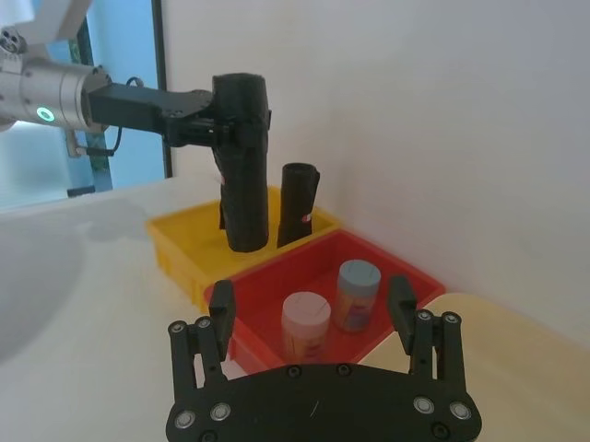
How far into the scene is pixel x=66, y=221, counting from the camera in millimetres? Roughly is fine.
611 millimetres

I want to know how far pixel x=537, y=35 is from the camera. I need it in millimetres. Roughly is fine.
328 millimetres

what is distance of pixel x=424, y=317 to the camera
I need it in millimetres. Roughly is fine.
151 millimetres

Is it the case that pixel x=22, y=190 is closer to the camera than pixel x=272, y=124?
No

I'm trying to figure out if pixel x=44, y=176 or pixel x=520, y=236 is closer to the camera. Which?
Pixel x=520, y=236

I need the actual distance from pixel x=66, y=221 to pixel x=520, y=236, not the on-screen one. I need it in millimetres. Roughly is fine.
670 millimetres

